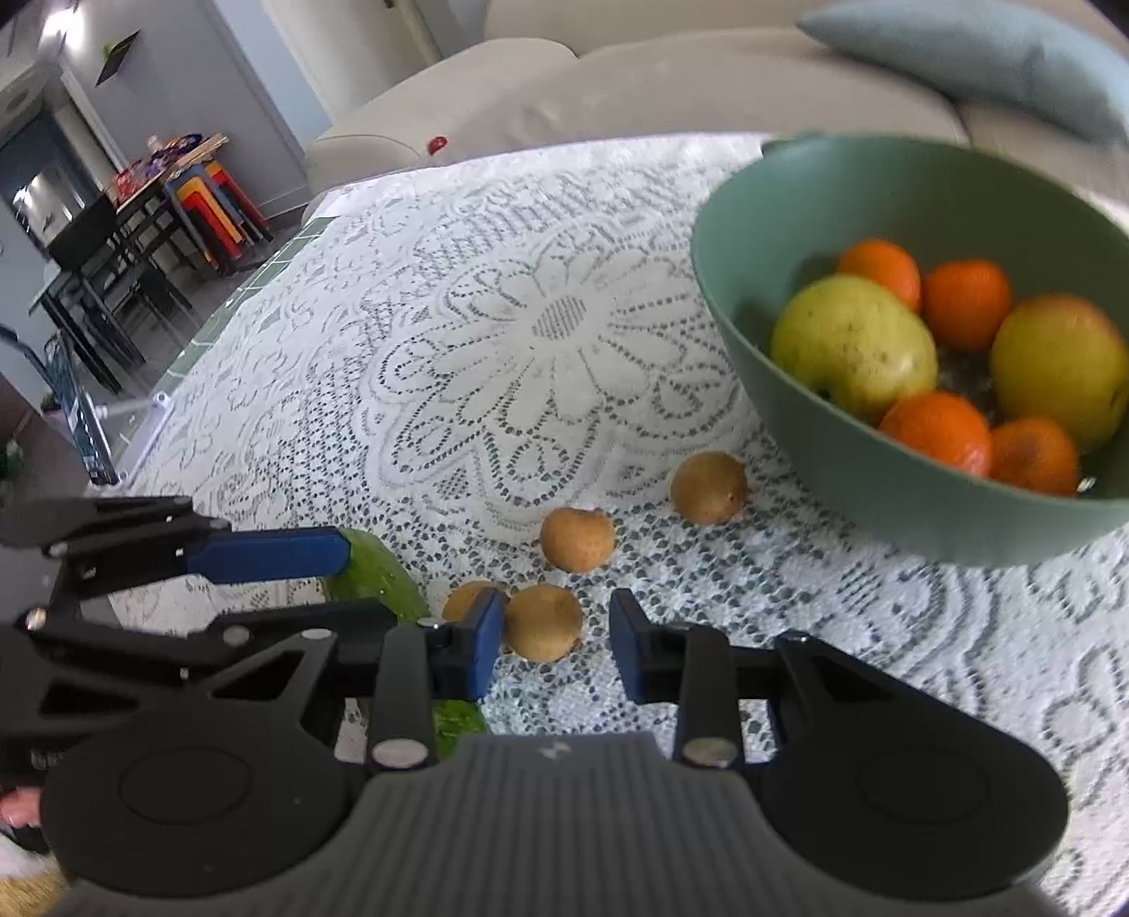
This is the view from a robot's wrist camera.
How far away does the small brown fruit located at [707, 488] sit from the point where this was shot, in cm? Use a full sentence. The distance from the camera to the small brown fruit located at [707, 488] is 17.1 cm.
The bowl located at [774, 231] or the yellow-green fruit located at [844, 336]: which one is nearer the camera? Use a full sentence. From the camera's viewpoint, the closer of the bowl located at [774, 231] and the yellow-green fruit located at [844, 336] is the yellow-green fruit.
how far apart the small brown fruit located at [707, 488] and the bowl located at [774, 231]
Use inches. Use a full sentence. A string stretched from the small brown fruit located at [707, 488] to the bowl located at [774, 231] would measure 4.5 in.
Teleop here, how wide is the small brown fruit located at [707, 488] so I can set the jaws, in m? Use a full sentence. The breadth of the small brown fruit located at [707, 488] is about 0.026 m.
